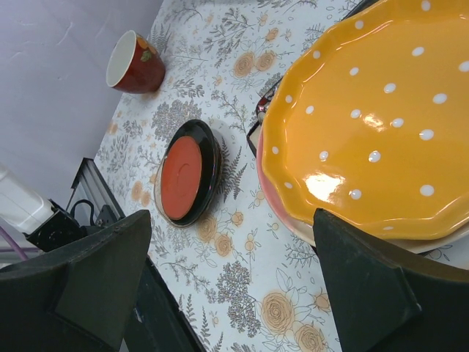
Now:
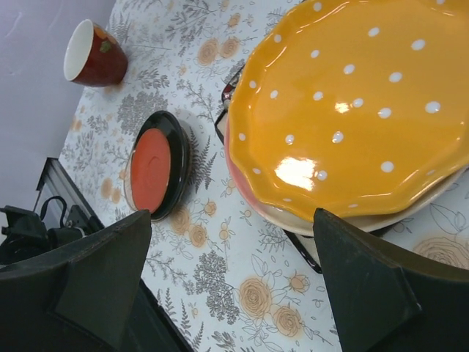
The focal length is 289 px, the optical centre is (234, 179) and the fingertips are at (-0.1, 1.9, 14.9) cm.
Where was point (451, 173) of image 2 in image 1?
out of view
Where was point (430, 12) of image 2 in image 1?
out of view
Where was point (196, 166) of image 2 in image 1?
[225, 176]
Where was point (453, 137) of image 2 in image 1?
out of view
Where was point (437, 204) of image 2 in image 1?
out of view
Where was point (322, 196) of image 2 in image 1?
[355, 216]
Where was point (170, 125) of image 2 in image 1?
[203, 133]
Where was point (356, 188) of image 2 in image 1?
[392, 210]
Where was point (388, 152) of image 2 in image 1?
[429, 176]
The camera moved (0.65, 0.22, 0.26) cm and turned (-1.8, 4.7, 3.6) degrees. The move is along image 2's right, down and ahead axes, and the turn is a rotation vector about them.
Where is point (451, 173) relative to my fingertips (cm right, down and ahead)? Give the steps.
Same point in image 1: out of view, so can't triangulate
Depth by eye: about 15.4 cm
Right of the camera = (x - centre x) * depth / focal length = (451 - 234) * 15.4 / 289 = 11.6 cm
Down from the camera = (y - centre y) * depth / focal length = (173 - 179) * 15.4 / 289 = -0.3 cm
From the fingertips = (right, down, depth) - fingertips = (11.6, -0.3, 15.4) - (-0.1, 1.9, 14.9) = (11.7, -2.2, 0.5) cm
Between the fingers? no
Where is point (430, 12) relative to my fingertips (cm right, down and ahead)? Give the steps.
Same point in image 1: out of view, so can't triangulate
Depth by eye: about 19.3 cm
Right of the camera: about 13.3 cm
Down from the camera: about -11.3 cm
From the fingertips = (right, down, depth) - fingertips = (13.3, -11.3, 19.3) - (-0.1, 1.9, 14.9) = (13.4, -13.2, 4.4) cm
Between the fingers? no
